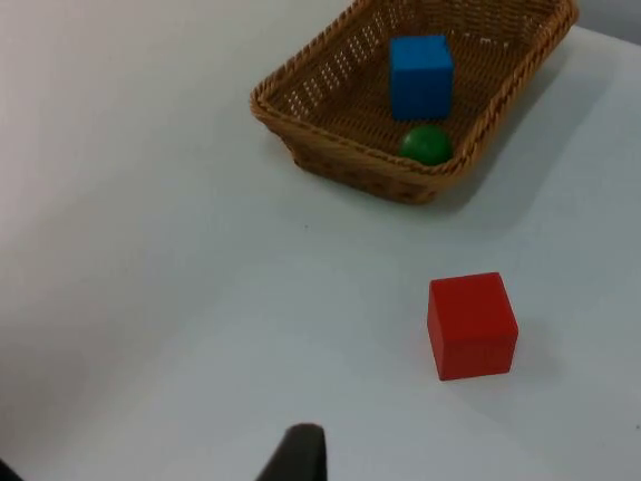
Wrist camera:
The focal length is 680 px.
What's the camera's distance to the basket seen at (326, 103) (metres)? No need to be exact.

0.62 m.

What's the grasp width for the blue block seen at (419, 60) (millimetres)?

52 mm.

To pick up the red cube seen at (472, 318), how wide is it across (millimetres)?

58 mm.

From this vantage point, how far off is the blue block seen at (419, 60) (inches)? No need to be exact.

23 in.

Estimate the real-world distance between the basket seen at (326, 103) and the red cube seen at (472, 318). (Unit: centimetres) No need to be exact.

29 cm.

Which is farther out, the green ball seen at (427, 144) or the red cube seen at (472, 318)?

The green ball.

